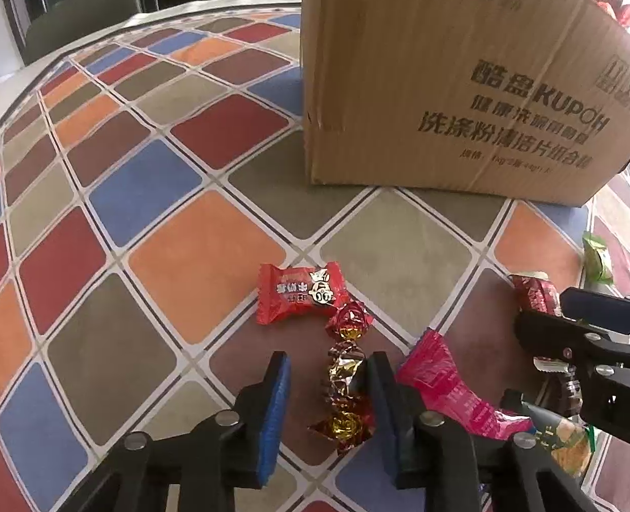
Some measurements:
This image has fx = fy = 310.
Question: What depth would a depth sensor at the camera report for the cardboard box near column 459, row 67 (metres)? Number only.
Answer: 0.104

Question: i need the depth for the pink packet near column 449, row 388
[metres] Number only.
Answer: 0.100

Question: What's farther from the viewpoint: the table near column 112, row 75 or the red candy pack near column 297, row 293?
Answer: table

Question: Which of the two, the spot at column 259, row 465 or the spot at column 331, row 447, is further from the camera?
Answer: spot at column 331, row 447

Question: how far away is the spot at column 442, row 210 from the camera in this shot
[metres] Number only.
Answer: 0.179

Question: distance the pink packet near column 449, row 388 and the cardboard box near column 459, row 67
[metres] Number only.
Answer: 0.129

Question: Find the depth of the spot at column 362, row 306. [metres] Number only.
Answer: 0.137

